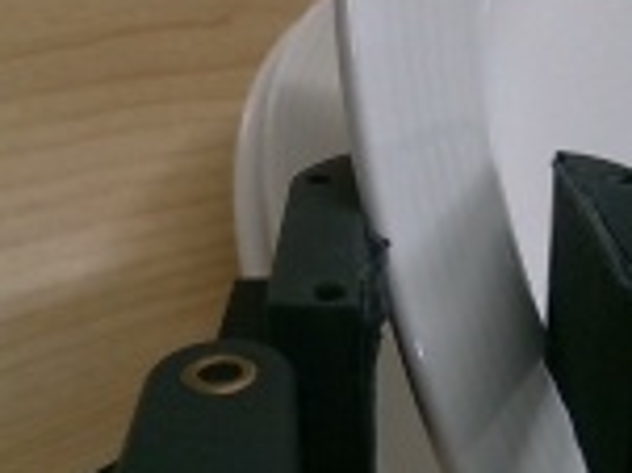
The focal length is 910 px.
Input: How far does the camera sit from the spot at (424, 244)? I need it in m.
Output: Around 0.091 metres.
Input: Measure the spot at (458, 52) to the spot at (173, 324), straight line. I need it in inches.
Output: Around 4.6 inches.
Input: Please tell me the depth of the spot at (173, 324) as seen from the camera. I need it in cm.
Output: Around 20.2 centimetres.
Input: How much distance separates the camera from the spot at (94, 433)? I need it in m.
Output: Around 0.180 metres.
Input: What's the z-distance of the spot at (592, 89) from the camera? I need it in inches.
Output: Around 6.8 inches.
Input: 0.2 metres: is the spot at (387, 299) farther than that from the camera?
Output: Nope.
